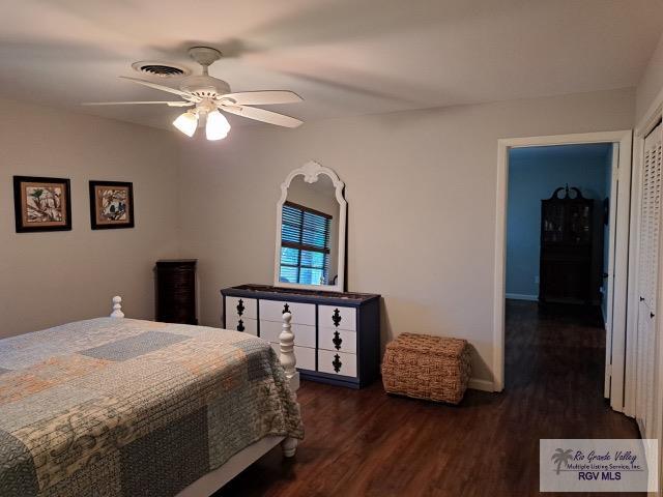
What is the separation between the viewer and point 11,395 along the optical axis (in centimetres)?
191

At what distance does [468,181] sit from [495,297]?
0.92 meters

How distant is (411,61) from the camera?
280 centimetres

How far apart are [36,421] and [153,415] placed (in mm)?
412

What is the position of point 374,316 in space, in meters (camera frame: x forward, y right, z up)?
(4.18, 0.36, -0.56)

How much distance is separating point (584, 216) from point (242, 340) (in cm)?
608

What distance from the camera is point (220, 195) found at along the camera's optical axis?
5.00m

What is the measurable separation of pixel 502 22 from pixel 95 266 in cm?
371

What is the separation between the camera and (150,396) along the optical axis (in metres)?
1.98

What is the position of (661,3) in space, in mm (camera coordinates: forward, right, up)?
(2045, 1342, 996)

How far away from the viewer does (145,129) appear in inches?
188

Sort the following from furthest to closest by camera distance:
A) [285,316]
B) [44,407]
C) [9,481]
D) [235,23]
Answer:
[285,316]
[235,23]
[44,407]
[9,481]

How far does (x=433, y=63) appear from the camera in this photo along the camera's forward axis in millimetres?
2844

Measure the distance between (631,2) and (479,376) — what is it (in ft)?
9.08

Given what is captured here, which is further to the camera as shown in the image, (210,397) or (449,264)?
(449,264)

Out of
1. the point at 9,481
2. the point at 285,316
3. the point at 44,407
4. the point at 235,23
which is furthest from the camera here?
the point at 285,316

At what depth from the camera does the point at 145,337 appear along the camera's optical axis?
2.74 m

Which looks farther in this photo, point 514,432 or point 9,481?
point 514,432

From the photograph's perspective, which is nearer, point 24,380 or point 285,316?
point 24,380

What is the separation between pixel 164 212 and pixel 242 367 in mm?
2974

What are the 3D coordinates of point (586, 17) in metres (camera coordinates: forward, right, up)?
(2.20, 1.12, 1.01)

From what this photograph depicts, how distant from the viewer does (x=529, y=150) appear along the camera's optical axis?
6.75 metres

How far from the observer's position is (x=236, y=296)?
452 centimetres
